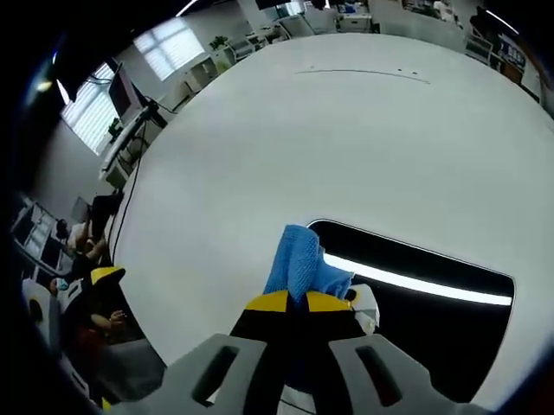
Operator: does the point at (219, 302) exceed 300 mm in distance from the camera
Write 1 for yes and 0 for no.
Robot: 0
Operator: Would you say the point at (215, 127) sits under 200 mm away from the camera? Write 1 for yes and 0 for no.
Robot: 0
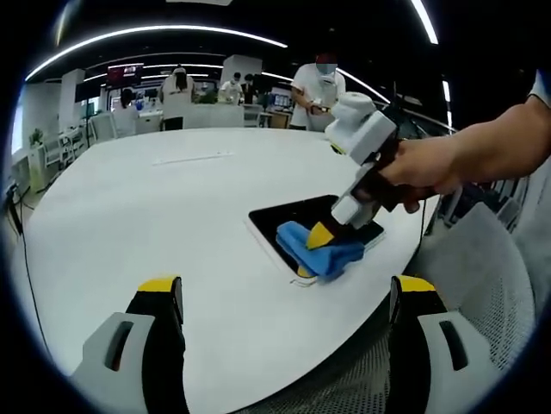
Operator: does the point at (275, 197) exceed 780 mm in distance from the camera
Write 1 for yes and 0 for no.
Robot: 0
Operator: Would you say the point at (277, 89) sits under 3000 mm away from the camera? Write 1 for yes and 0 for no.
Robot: 0
